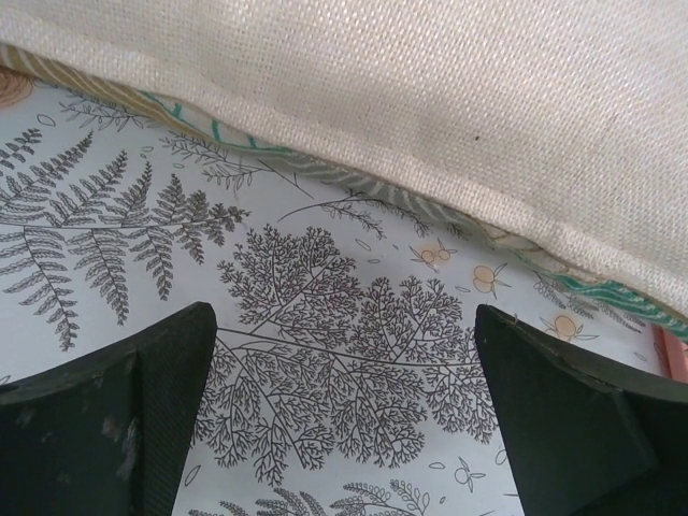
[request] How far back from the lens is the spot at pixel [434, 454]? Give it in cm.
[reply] Approx. 16.8 cm
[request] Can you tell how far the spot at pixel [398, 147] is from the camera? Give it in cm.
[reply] Approx. 12.9 cm
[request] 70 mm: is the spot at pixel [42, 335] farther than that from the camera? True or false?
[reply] True
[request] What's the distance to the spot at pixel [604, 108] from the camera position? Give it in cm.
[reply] Approx. 11.7 cm
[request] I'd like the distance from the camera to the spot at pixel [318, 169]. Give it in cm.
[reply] Approx. 14.8 cm
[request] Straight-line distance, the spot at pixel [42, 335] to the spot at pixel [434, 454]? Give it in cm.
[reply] Approx. 15.7 cm
